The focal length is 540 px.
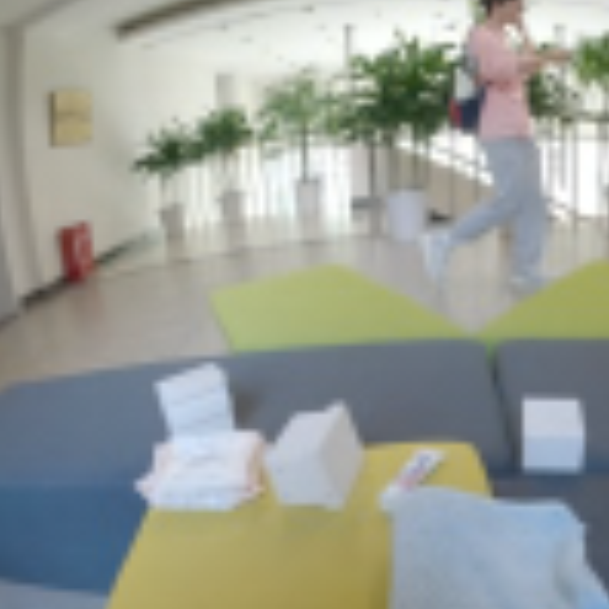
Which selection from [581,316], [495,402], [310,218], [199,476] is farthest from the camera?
[310,218]

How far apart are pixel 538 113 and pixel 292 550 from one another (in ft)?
13.887

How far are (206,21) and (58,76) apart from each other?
2066 mm

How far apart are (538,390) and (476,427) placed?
15.0 centimetres

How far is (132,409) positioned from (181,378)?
0.286 metres

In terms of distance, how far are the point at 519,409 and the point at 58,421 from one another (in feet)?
3.075

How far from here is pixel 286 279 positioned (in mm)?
1757

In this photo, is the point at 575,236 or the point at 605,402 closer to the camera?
the point at 605,402

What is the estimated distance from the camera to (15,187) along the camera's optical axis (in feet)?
15.354

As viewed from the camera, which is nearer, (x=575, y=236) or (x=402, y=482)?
(x=402, y=482)

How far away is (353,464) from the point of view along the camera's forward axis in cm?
61.7

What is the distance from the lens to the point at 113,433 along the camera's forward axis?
0.974m

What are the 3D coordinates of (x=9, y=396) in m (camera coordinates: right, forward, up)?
(-0.828, 1.299, -0.185)

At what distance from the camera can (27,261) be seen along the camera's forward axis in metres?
4.893

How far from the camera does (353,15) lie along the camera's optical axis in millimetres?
6754

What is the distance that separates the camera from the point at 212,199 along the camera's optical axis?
708.7cm

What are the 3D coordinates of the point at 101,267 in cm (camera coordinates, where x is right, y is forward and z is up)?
(-234.5, 587.7, 53.6)

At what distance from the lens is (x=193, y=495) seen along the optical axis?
607 millimetres

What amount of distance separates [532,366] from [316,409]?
0.403m

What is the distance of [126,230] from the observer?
21.749 ft

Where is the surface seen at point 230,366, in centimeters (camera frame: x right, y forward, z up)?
(-16.0, 115.1, -12.4)

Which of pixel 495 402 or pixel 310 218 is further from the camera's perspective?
pixel 310 218

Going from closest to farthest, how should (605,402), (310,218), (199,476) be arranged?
(199,476) < (605,402) < (310,218)
